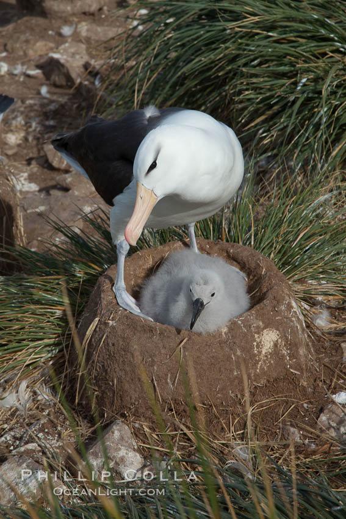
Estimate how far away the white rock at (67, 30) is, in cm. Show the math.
Opposite edges: (59, 30), (74, 30)
Actual span ≈ 25.7 cm
Apparent span = 74 - 59 = 15 px
Focal length ≈ 520 px
Depth = focal length · actual span / apparent span = 520 · 25.7 / 15 = 890.9 cm
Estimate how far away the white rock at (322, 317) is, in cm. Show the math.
Opposite edges: (323, 308), (323, 328)
Actual span ≈ 14.6 cm
Apparent span = 328 - 308 = 20 px
Depth = focal length · actual span / apparent span = 520 · 14.6 / 20 = 379.6 cm
